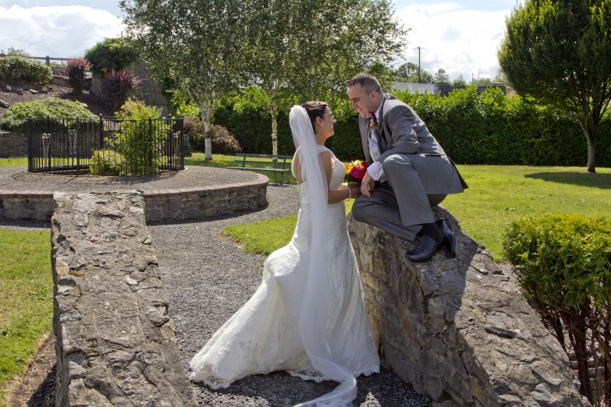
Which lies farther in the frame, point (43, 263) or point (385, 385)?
point (43, 263)

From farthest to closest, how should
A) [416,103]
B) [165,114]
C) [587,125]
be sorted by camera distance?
1. [165,114]
2. [416,103]
3. [587,125]

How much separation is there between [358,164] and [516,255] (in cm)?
141

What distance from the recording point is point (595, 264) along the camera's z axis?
428 centimetres

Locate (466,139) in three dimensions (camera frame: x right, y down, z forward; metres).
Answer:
(7.02, -2.81, 26.70)

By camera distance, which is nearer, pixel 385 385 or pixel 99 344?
pixel 99 344

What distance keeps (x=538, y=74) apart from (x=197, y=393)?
2018 cm

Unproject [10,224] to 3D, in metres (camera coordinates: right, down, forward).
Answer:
(-5.10, 0.37, 10.55)

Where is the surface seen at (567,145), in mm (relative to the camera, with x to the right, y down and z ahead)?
(11030, -2446, 25750)

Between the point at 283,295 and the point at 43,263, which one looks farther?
the point at 43,263

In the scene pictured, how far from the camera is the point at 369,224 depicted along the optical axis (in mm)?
4744

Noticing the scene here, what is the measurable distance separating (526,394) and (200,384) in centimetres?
233

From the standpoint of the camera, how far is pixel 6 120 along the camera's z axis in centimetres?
2357

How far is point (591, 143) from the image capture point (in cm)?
2253

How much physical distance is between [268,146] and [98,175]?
50.9 feet

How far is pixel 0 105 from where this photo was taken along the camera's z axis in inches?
1080

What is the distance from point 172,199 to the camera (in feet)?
37.6

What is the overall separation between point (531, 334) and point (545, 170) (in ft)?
68.7

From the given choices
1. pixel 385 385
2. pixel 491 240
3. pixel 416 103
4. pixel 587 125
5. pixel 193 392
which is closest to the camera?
pixel 193 392

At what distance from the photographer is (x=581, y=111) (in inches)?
884

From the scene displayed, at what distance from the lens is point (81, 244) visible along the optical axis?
13.7 feet

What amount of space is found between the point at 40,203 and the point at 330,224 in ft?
25.6

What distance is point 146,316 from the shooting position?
354 cm
